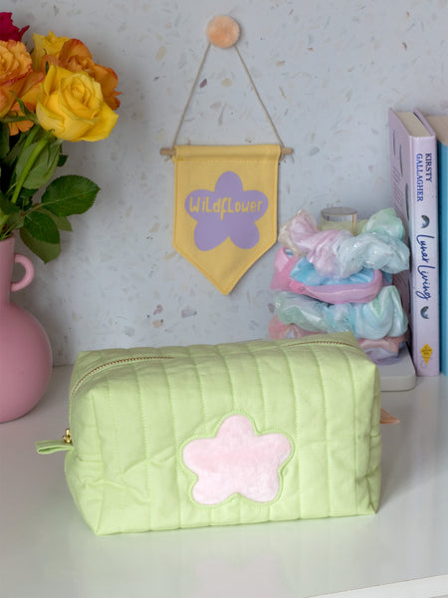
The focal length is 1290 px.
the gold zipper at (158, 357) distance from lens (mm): 943
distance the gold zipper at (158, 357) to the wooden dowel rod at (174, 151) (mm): 293
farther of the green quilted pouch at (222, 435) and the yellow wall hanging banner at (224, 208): yellow wall hanging banner
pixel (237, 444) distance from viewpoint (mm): 917
